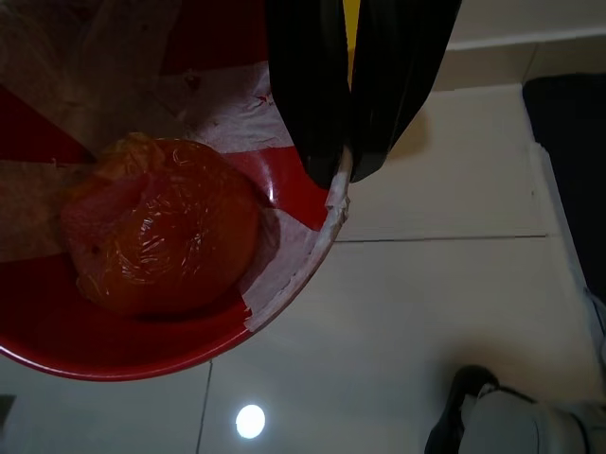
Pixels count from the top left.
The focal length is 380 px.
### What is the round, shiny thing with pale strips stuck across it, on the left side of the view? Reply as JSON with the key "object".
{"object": "red bowl or dish"}

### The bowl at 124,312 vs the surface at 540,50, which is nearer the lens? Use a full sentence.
Checking the bowl at 124,312 against the surface at 540,50, the one with less depth is the bowl at 124,312.

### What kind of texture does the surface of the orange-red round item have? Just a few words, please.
Shiny and wrinkled, like plastic wrap

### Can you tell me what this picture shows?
A black gripper holds the taped rim of a red bowl containing a shiny, orange-red round item, above a pale tiled floor.

